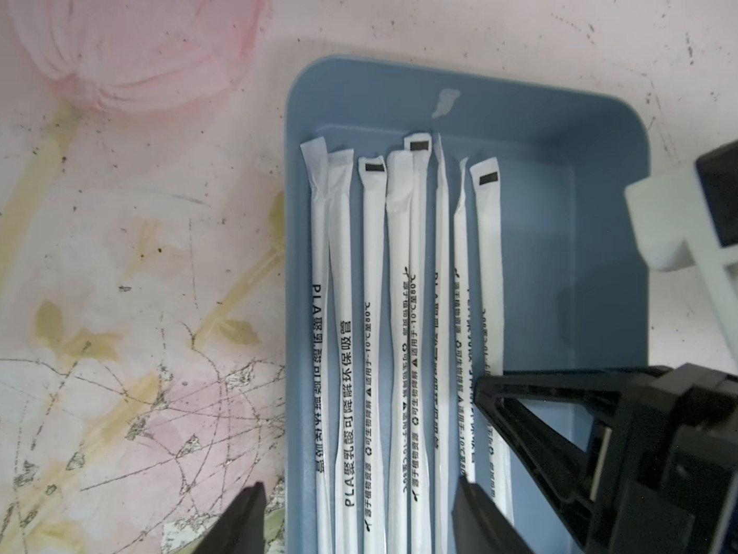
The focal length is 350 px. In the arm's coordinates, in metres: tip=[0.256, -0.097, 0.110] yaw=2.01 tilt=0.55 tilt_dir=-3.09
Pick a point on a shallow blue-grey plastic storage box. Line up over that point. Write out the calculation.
Shallow blue-grey plastic storage box: at (565, 140)
Where the gripper would land: (324, 419)
Gap right in the image ≈ 0.141 m
Gap up in the image ≈ 0.146 m
Image right, in the arm's axes = (cos(yaw), sin(yaw)) = (cos(2.01), sin(2.01)) = (-0.425, 0.905)
Image up, in the arm's axes = (-sin(yaw), cos(yaw)) = (-0.905, -0.425)
Move = gap right × image right + gap up × image up = 0.141 × (-0.425, 0.905) + 0.146 × (-0.905, -0.425) = (-0.192, 0.066) m
Target = tip + move = (0.256, -0.097) + (-0.192, 0.066) = (0.064, -0.031) m
Distance to move = √((-0.192)² + 0.066²) = 0.203 m
Already lined up (within 0.02 m)? 0.203 ≥ 0.02, so no
